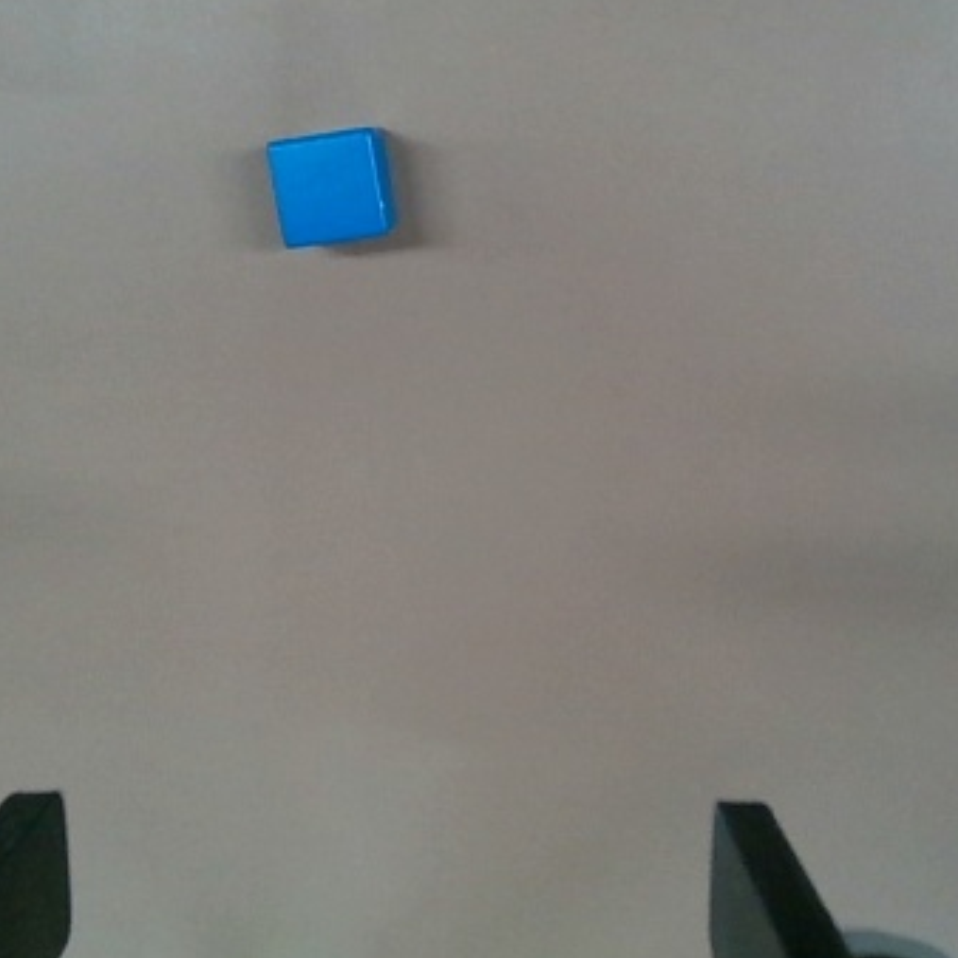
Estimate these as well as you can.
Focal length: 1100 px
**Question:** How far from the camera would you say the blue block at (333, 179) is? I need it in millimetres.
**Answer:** around 508 mm

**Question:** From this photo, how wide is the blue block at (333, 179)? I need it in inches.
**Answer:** around 2.1 in

